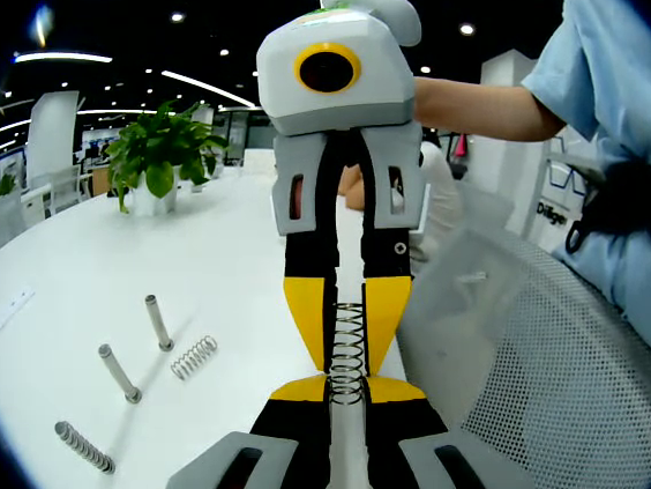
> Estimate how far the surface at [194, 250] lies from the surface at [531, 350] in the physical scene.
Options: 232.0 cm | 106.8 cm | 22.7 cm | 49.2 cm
49.2 cm
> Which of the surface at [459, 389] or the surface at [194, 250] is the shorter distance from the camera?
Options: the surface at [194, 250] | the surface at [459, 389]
the surface at [459, 389]
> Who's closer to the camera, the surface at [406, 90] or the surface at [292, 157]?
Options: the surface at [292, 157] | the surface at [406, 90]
the surface at [406, 90]
